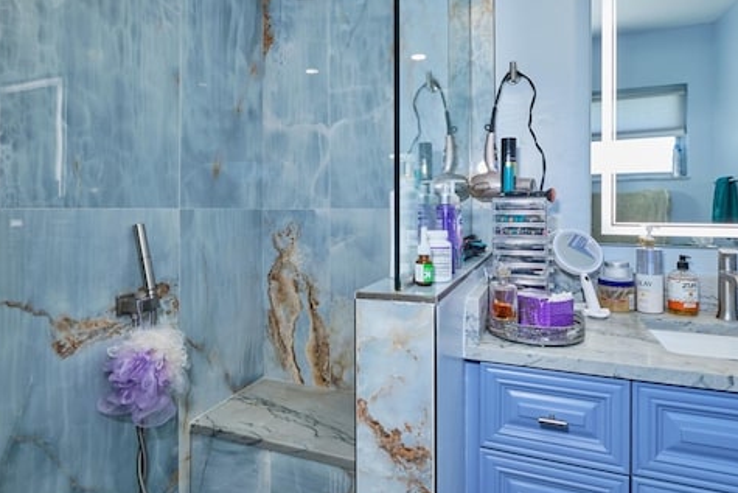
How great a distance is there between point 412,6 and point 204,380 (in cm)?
132

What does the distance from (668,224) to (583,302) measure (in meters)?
0.36

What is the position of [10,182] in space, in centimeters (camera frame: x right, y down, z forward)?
(-77, -14, 96)

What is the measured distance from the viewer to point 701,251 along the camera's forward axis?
1370 millimetres

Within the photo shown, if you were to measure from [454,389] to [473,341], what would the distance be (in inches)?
5.1

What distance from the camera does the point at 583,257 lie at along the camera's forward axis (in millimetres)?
1440

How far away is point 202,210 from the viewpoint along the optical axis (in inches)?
59.8

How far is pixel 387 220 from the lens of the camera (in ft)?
5.39

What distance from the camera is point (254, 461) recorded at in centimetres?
135

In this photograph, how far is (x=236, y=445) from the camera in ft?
4.52

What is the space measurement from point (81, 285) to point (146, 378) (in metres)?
0.28

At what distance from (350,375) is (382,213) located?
2.08ft

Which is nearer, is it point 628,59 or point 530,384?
point 530,384

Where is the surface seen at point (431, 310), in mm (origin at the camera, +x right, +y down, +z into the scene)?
(120, 120, 859)

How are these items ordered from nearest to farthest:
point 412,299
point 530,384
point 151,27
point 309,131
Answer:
point 412,299
point 530,384
point 151,27
point 309,131

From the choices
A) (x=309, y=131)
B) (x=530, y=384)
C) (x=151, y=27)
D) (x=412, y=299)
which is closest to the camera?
(x=412, y=299)

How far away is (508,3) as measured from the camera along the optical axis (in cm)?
153

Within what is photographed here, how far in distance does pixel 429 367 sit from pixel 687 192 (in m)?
1.09

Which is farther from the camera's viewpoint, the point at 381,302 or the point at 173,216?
the point at 173,216

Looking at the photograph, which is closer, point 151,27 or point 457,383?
point 457,383

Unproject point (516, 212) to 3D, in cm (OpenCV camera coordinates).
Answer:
(45, -11, 134)

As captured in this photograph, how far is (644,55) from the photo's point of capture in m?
1.37

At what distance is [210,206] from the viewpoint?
1.56 meters
